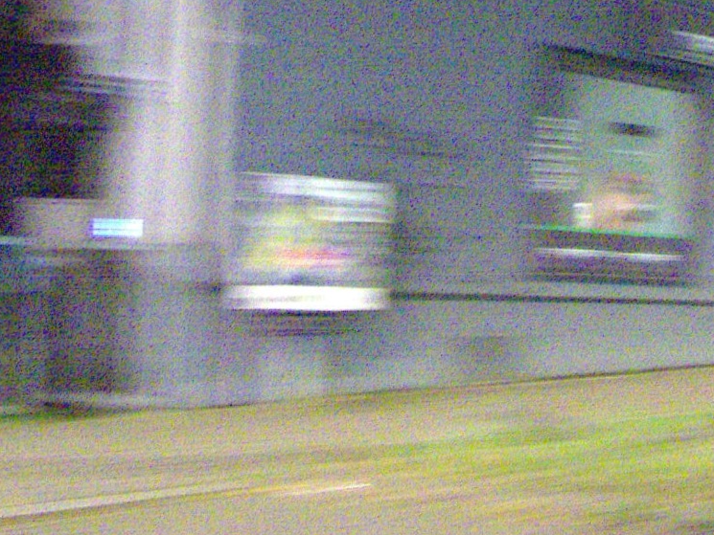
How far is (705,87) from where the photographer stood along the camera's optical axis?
9.83m

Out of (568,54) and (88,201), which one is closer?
(568,54)

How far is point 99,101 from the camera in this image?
11696mm

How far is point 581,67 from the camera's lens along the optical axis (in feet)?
30.6

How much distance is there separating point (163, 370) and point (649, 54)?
5660mm

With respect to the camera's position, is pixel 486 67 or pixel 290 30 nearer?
pixel 290 30

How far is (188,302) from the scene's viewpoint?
308 inches

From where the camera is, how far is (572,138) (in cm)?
964

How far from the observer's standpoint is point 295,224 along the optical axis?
7.65 m

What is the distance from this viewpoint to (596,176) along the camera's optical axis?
9.67 metres

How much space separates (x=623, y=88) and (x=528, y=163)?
179cm

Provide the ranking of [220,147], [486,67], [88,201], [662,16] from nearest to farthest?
[220,147], [486,67], [662,16], [88,201]

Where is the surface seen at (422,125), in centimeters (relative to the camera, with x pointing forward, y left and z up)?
(854, -59, 123)

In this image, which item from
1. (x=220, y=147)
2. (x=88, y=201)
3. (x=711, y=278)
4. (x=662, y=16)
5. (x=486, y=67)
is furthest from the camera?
(x=88, y=201)

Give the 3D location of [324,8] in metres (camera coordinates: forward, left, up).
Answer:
(8.11, 0.27, 2.12)

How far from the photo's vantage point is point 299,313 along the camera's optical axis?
7.77 meters

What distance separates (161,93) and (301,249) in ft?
8.49

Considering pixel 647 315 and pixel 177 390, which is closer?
pixel 177 390

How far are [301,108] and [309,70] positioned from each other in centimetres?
31

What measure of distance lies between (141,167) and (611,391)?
5.24m

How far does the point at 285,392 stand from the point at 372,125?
2324mm

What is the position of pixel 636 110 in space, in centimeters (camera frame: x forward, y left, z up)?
(998, -306, 166)

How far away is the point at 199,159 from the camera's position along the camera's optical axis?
308 inches
